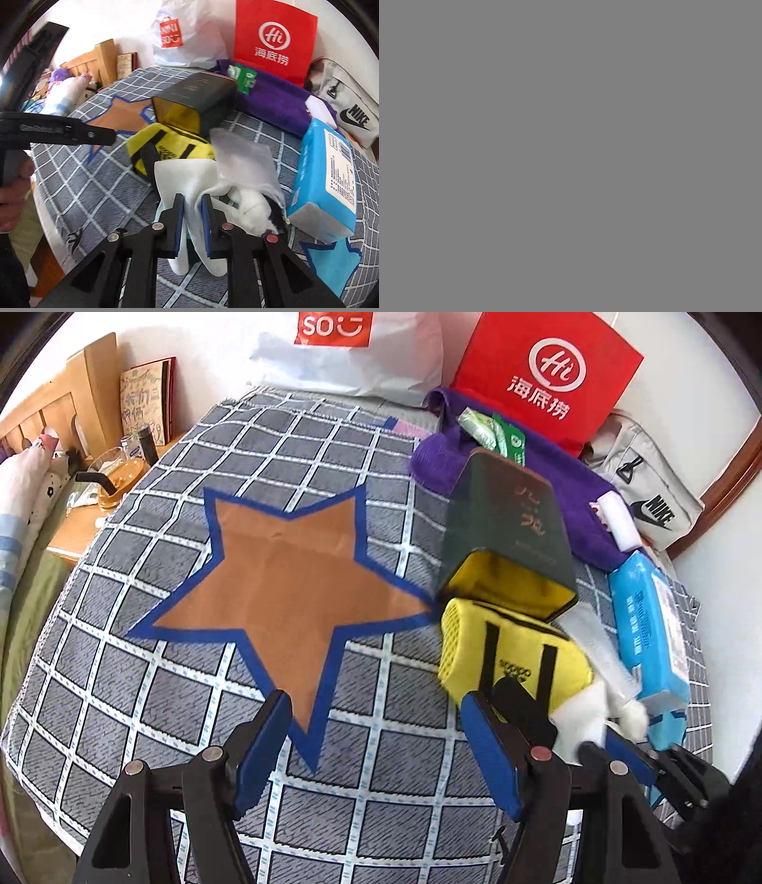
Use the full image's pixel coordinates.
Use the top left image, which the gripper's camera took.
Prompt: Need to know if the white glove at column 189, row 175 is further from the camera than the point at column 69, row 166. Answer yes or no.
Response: No.

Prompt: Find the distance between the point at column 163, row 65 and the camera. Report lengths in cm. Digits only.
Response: 41.3

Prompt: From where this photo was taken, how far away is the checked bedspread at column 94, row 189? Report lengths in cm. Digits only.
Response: 15.7

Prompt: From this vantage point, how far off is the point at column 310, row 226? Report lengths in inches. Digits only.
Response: 4.2

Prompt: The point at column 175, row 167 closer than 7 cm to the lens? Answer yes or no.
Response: No.

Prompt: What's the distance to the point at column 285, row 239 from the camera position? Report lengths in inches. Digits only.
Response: 4.5

